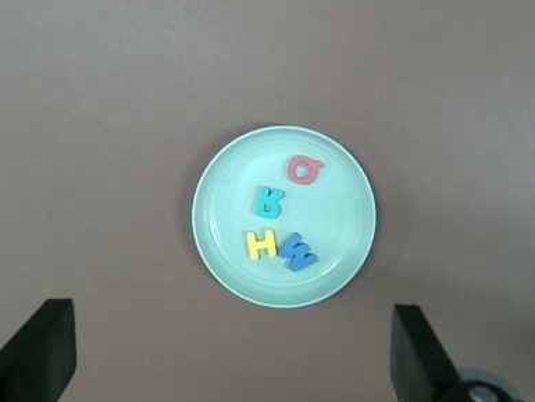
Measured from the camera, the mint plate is 597 mm away.
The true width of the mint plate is 200 mm.
